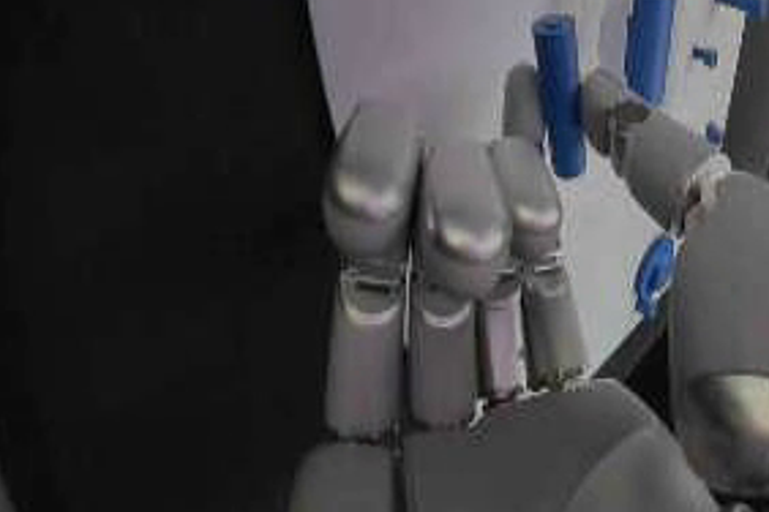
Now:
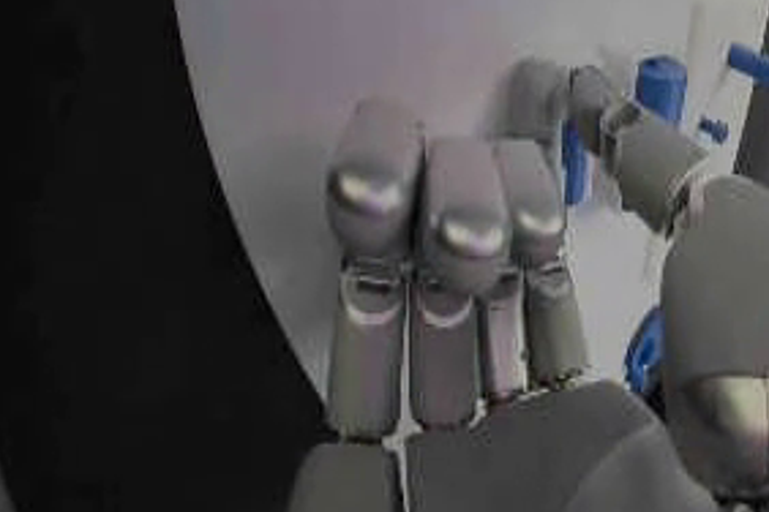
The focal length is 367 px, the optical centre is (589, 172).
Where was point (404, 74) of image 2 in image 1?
out of view
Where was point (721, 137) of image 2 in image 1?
[712, 62]
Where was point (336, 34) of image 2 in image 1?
out of view
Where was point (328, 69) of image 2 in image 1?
out of view
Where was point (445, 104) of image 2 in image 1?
[487, 7]
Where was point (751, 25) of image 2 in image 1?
out of view
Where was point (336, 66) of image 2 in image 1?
out of view
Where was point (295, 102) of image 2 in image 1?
out of view
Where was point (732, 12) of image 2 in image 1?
out of view
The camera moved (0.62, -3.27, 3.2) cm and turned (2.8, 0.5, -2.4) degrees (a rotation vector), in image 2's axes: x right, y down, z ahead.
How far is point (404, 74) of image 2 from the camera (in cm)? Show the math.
Same point in image 1: out of view, so can't triangulate
Estimated depth ~ 10.2 cm
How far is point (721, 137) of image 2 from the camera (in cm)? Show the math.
Same point in image 1: (712, 62)
Lens distortion: too large to triangulate
Estimated depth ~ 24.9 cm
